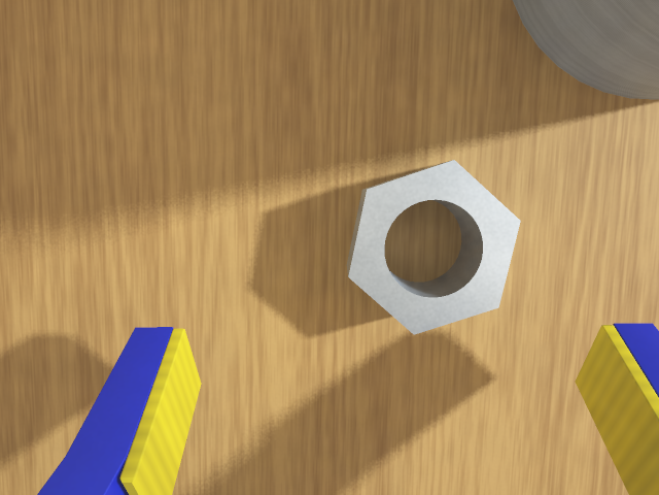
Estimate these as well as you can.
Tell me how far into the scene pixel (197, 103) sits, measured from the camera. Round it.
About 4 inches.

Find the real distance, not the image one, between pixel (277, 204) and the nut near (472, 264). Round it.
About 2 inches.

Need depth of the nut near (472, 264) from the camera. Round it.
About 4 inches.

